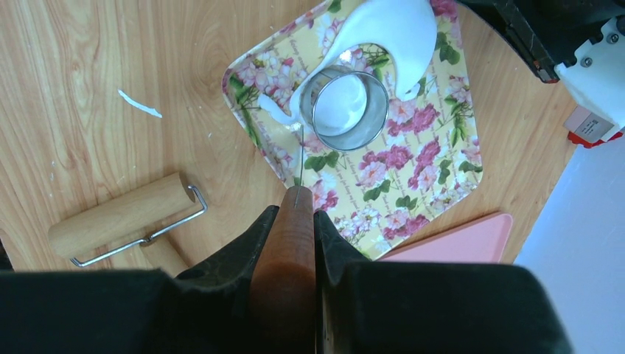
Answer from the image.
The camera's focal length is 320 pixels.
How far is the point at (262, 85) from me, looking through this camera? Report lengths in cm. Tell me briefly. 26.1 cm.
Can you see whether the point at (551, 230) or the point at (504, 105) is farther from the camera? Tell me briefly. Probably the point at (551, 230).
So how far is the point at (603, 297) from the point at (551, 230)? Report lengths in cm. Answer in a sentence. My estimate is 11.5 cm.
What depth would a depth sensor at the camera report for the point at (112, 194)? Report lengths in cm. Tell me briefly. Roughly 26.0 cm from the viewpoint.
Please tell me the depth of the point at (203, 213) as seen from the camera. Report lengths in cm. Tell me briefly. Somewhere near 30.0 cm.
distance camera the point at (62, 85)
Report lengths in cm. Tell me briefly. Maybe 21.4 cm.
